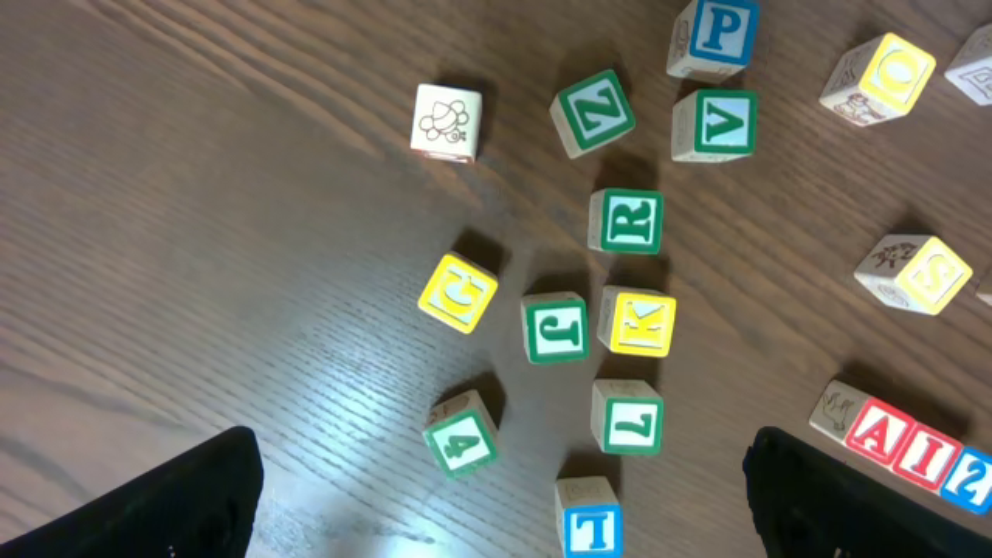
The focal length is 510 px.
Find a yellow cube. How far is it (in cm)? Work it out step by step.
Position in the image: (459, 292)
Endpoints: (442, 321), (474, 265)
Span in pixels = √((474 − 442)² + (321 − 265)²) = 64 px
Real span ≈ 3.2 cm
Depth = focal length × real span ÷ span in pixels = 510 × 3.2 ÷ 64 = 25.5 cm
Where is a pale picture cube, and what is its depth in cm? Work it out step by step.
Position in the image: (450, 106)
Endpoints: (441, 158), (451, 87)
Span in pixels = √((451 − 441)² + (158 − 87)²) = 72 px
Real span ≈ 3.3 cm
Depth = focal length × real span ÷ span in pixels = 510 × 3.3 ÷ 72 = 23.4 cm
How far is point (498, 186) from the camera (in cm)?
27.0
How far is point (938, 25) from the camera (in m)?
0.268
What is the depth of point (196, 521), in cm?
7.7
